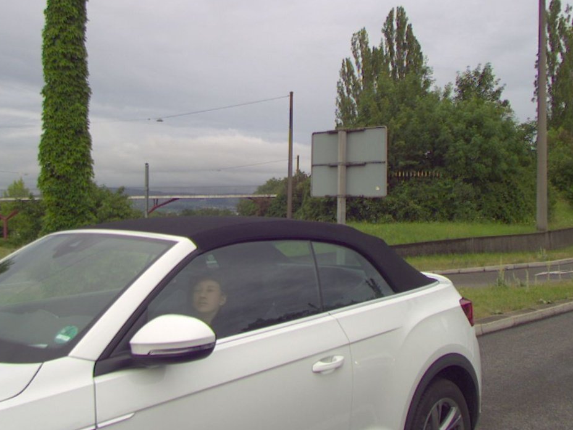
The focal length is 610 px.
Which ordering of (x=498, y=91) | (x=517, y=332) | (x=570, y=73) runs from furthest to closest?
(x=570, y=73), (x=498, y=91), (x=517, y=332)

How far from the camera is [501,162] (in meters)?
33.5

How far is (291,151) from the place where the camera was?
1690 inches

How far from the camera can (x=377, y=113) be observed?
116ft

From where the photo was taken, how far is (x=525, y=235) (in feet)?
89.1

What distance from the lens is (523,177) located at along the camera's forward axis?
34.8 m

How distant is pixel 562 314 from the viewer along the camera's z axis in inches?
432

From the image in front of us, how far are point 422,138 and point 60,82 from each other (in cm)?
2399

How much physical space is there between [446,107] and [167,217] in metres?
35.6

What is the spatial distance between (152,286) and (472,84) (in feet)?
122

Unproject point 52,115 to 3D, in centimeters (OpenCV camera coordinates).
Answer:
(-544, -221, 1378)

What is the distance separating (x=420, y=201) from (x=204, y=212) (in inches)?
1241

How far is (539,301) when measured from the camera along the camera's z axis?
11316 mm

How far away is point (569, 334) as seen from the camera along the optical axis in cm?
884

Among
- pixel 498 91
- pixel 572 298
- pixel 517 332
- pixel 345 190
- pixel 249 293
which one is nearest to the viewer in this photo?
pixel 249 293

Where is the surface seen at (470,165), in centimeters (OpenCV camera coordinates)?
(977, -256, 3392)

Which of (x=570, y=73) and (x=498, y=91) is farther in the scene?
(x=570, y=73)

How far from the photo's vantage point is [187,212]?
10.1ft

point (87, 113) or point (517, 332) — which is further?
point (87, 113)

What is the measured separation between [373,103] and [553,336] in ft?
90.8

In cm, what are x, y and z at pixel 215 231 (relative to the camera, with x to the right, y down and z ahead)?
(-30, 7, 253)

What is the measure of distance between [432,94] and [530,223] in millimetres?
10677
